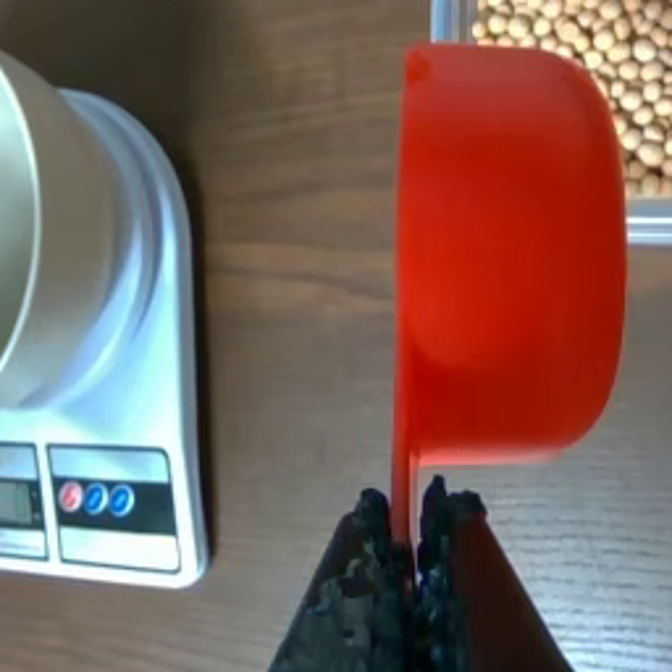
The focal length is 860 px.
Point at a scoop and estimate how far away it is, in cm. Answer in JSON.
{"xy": [513, 208], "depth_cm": 9.9}
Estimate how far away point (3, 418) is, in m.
0.391
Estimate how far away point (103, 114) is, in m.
0.370
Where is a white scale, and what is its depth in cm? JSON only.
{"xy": [64, 481], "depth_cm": 38.0}
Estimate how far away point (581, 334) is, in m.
0.101
